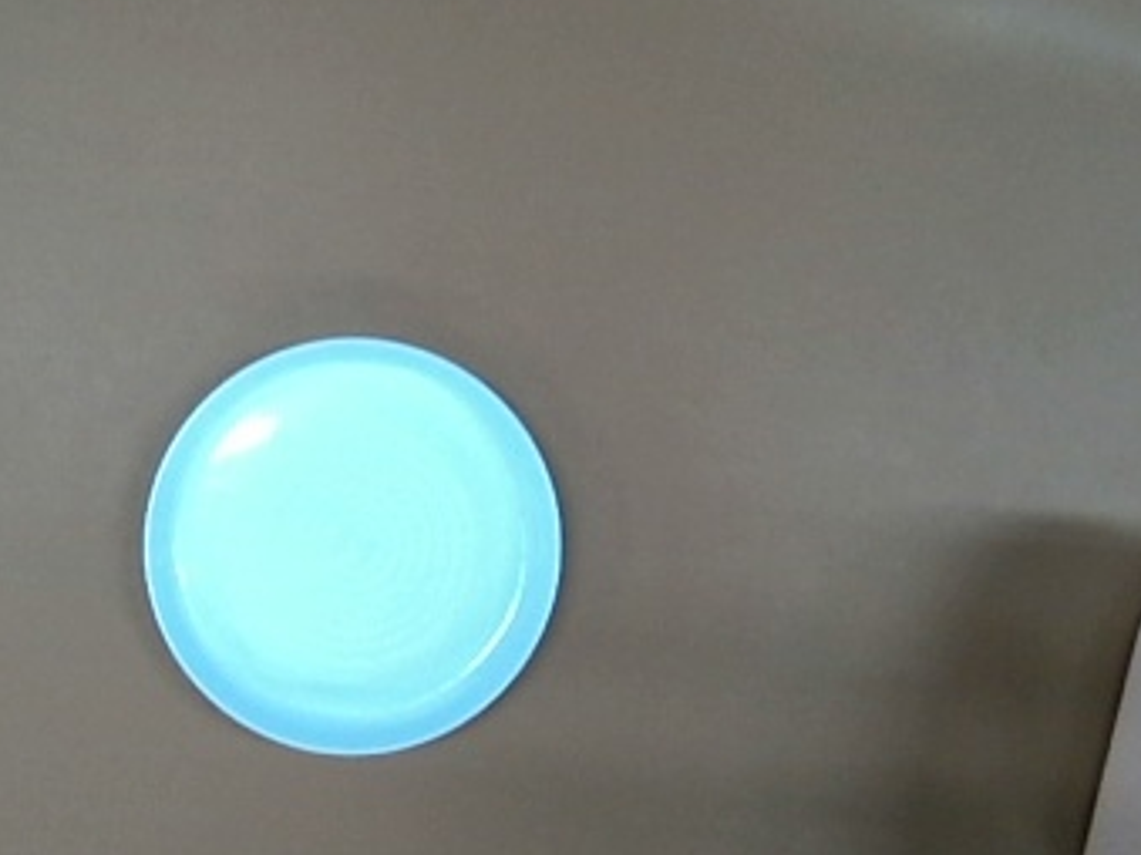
the blue plate, width
Answer in centimeters.
18.8 centimeters.
